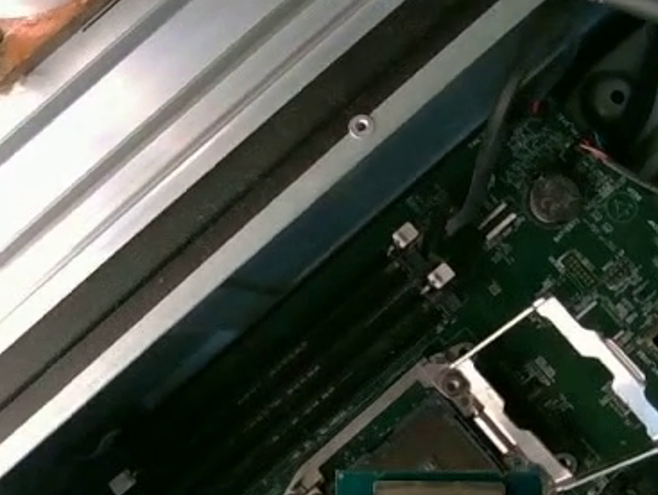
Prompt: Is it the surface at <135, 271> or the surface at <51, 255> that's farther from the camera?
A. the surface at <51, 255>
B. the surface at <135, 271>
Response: A. the surface at <51, 255>

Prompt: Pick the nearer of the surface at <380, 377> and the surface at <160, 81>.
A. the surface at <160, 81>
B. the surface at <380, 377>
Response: B. the surface at <380, 377>

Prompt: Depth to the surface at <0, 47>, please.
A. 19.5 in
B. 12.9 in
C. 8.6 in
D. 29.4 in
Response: B. 12.9 in

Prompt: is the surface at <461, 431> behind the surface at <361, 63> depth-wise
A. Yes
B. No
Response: A. Yes

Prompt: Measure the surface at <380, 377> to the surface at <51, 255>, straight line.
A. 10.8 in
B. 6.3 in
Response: B. 6.3 in

